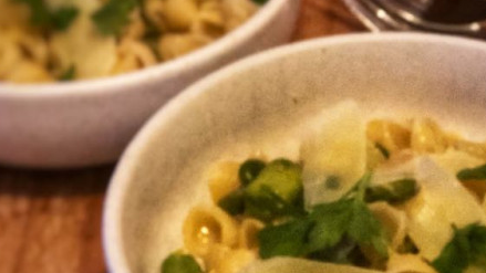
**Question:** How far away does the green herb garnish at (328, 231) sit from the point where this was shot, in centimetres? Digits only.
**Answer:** 44.6

